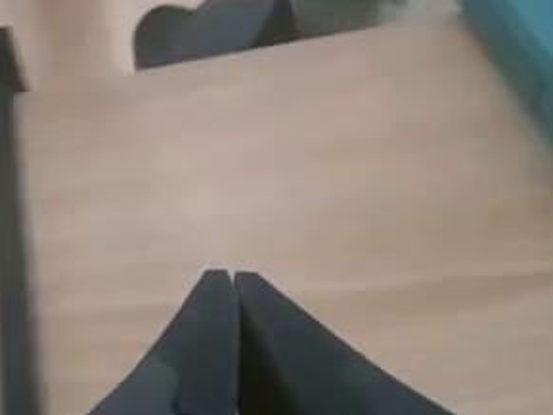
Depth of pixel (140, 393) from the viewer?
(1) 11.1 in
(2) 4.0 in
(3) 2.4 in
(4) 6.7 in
3
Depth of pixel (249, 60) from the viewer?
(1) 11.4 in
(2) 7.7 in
1
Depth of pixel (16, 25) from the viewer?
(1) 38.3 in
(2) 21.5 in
2
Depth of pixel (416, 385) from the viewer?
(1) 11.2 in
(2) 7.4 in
2
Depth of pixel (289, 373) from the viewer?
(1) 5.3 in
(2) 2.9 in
2
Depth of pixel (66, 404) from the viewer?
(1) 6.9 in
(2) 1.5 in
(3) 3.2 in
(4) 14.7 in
1
